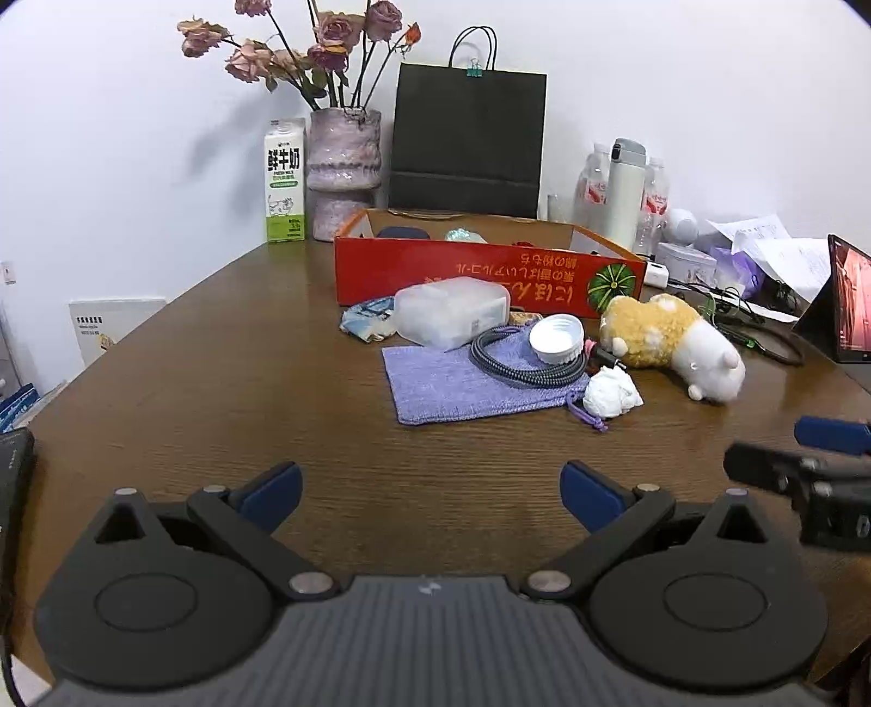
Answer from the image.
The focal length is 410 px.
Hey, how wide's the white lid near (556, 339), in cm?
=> Around 4.1 centimeters across.
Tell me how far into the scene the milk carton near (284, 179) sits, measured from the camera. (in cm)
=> Maybe 63.2 centimeters.
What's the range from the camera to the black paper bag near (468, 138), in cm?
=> Looks like 59.5 centimeters.
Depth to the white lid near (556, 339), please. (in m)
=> 0.288 meters, roughly.
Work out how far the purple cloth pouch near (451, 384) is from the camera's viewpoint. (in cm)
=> Maybe 27.2 centimeters.
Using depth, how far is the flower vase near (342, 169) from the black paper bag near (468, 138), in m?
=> Estimated: 0.214 meters.
